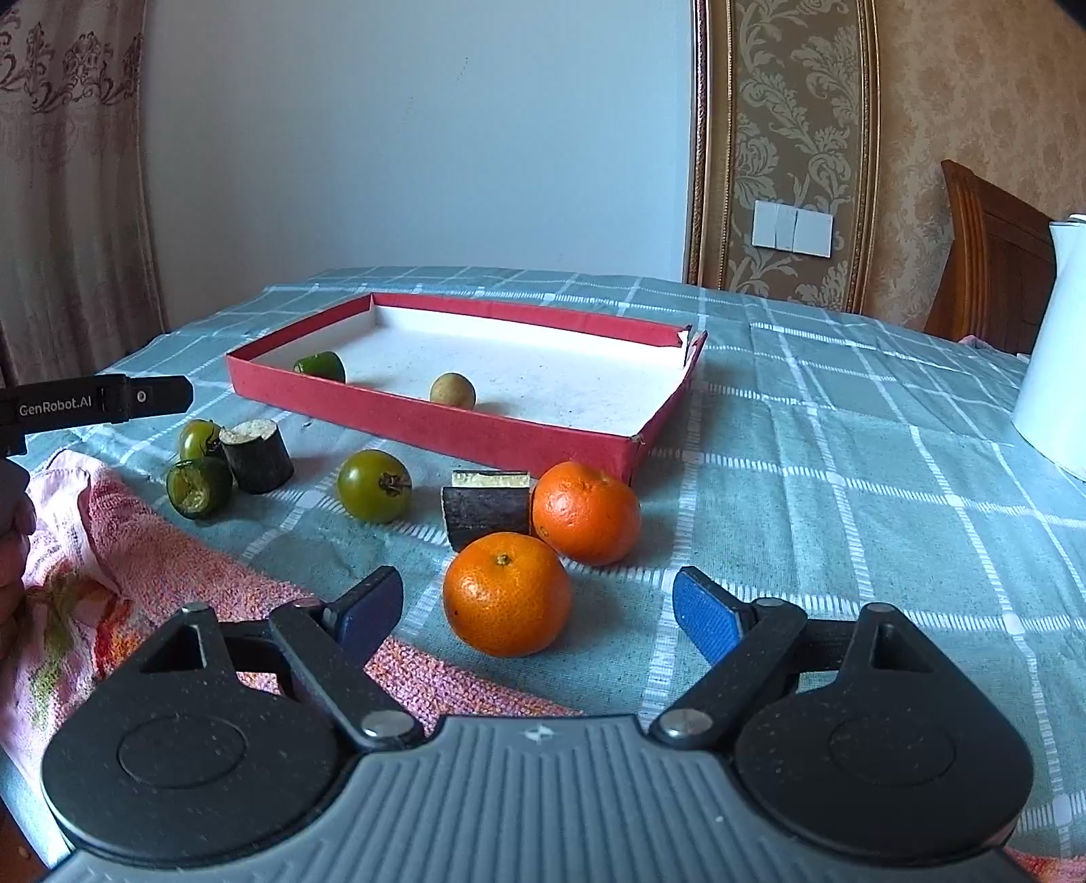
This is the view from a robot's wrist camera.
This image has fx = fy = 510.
<question>If something were placed exactly halfway between the cut green fruit located at (197, 485) and the orange located at (507, 596), would it appear to the right of the cut green fruit located at (197, 485)?</question>
<answer>Yes.</answer>
<question>If you edit the photo so the green tomato located at (375, 482) and the cut green fruit located at (197, 485) trade places, would the cut green fruit located at (197, 485) then be on the left or right of the green tomato located at (375, 482)?</question>
<answer>Right.</answer>
<question>Which way does the green tomato located at (375, 482) travel if it's shoved outward, away from the photo's middle, right or left?</question>
<answer>Left.</answer>
